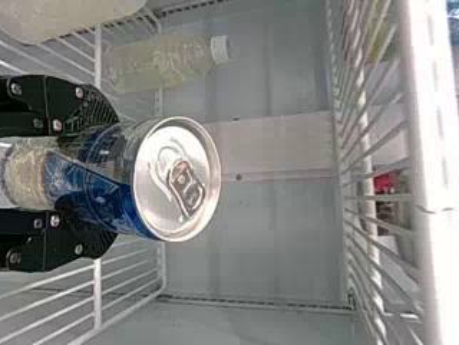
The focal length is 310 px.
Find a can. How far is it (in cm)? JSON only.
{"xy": [134, 176], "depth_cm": 11.9}
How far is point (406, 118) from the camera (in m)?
0.117
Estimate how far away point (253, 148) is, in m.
0.480
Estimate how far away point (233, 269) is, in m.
0.491
